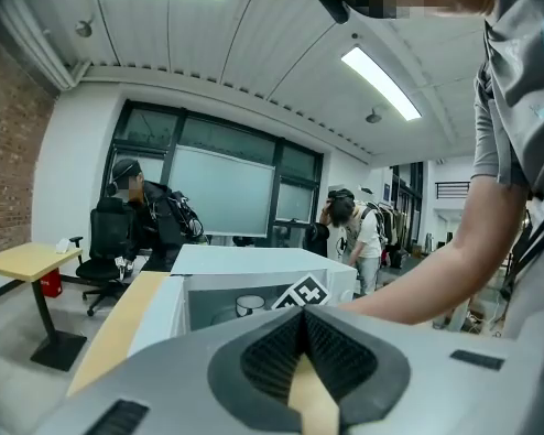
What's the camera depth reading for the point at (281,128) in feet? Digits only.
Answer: 8
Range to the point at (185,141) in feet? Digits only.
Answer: 8
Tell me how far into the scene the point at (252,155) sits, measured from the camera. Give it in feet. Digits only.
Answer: 9
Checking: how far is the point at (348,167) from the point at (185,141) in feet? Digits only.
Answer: 10
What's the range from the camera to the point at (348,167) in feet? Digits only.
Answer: 10
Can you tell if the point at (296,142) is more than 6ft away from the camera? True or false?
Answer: True
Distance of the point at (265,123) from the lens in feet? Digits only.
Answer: 8
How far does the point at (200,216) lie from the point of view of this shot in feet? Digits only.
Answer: 8
